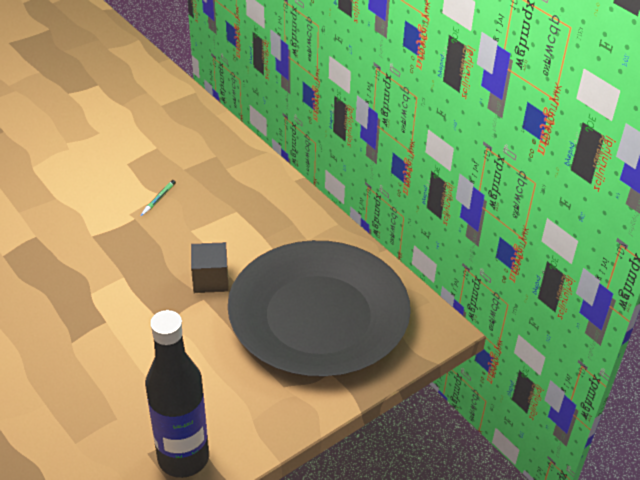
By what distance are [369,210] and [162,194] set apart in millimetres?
698

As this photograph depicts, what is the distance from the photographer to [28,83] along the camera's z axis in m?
1.659

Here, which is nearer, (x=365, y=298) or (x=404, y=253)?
(x=365, y=298)

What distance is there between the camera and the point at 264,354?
122.4 cm

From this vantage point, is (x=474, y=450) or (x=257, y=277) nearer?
(x=257, y=277)

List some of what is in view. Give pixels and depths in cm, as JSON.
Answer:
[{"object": "cube", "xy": [209, 267], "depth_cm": 129.2}, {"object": "pen", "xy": [159, 196], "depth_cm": 144.9}]

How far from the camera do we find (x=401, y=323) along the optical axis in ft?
4.149

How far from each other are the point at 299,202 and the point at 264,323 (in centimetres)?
24.6

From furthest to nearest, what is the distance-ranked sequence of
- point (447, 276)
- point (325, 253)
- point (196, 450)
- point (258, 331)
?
point (447, 276) > point (325, 253) > point (258, 331) > point (196, 450)

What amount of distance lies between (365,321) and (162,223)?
339 mm

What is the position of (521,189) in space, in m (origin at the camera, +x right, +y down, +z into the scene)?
(0.333, -0.084, 1.639)

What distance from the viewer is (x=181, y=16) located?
3.230 meters

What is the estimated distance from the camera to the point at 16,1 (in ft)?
6.055

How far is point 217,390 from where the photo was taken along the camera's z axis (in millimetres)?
1207

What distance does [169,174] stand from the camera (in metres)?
1.497

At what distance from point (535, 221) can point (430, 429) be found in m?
0.625

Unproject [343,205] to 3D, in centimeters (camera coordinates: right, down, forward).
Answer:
(5.1, -7.5, 214.7)

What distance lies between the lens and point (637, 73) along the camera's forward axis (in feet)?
4.398
